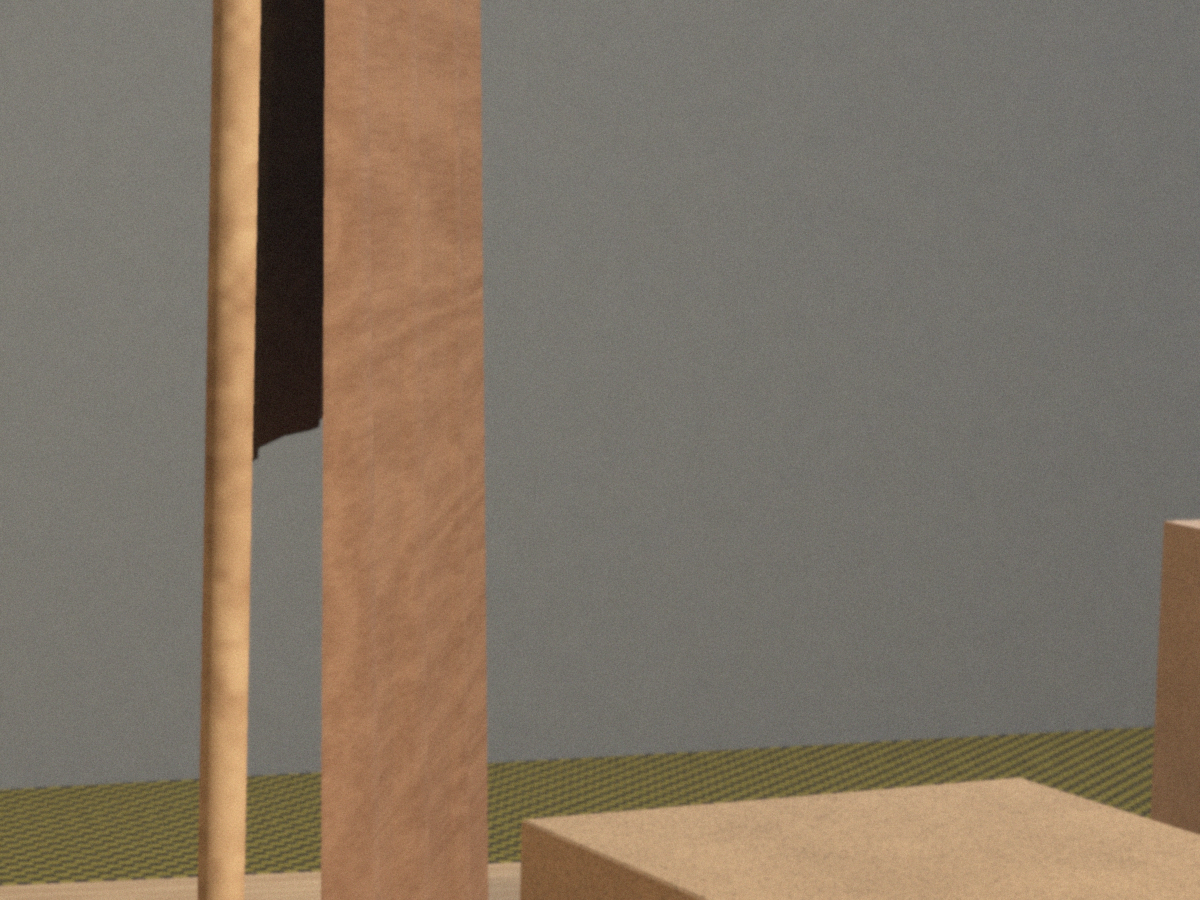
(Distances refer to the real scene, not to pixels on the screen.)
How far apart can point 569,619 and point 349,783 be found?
3.980 m

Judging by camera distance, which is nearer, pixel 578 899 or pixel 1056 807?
pixel 578 899

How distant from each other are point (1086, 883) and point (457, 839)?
1.228ft

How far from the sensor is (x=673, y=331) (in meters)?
4.461

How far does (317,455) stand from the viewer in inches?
168.21

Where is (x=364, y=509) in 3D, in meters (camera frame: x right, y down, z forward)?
(-0.034, 0.009, 0.469)

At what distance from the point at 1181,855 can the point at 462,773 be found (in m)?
0.423

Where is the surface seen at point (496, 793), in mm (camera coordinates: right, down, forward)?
(-135, 447, 4212)

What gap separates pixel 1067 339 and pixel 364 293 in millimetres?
4306

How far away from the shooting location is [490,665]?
4402mm

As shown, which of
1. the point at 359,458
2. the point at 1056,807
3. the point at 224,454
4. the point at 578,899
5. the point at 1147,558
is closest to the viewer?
the point at 224,454

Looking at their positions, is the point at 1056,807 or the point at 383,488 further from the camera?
the point at 1056,807

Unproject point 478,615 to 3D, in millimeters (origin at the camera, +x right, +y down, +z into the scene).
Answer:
(-23, 32, 617)

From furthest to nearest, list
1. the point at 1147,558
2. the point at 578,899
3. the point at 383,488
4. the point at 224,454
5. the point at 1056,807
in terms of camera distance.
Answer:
the point at 1147,558
the point at 1056,807
the point at 578,899
the point at 383,488
the point at 224,454

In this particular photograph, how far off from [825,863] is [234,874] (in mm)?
522

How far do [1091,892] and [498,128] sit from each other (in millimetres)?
3480

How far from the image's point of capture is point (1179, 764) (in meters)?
1.069

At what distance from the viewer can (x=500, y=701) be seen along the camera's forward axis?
441.3 centimetres

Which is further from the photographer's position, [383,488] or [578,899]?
[578,899]

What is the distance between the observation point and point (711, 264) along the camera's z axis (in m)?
4.474

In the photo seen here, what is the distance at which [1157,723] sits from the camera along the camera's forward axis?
1080 millimetres

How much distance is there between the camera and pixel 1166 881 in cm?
91.9

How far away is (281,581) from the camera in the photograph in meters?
4.270
